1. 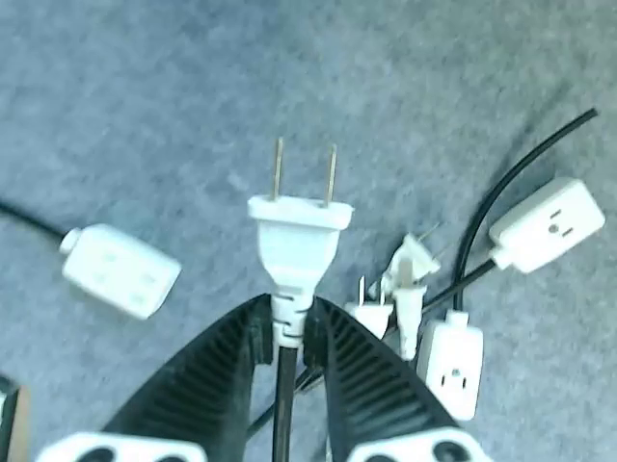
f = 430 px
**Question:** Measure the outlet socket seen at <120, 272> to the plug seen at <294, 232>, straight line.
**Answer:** 15.8 centimetres

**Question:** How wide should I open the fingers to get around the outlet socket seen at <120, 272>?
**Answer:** 3.7 centimetres

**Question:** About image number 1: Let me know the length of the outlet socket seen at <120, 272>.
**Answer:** 6.2 centimetres

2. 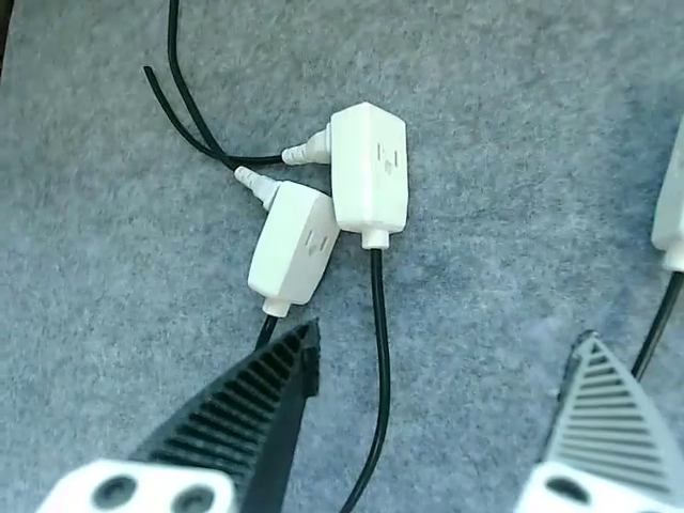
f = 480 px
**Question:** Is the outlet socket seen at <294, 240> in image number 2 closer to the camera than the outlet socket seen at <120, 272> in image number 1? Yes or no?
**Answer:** yes

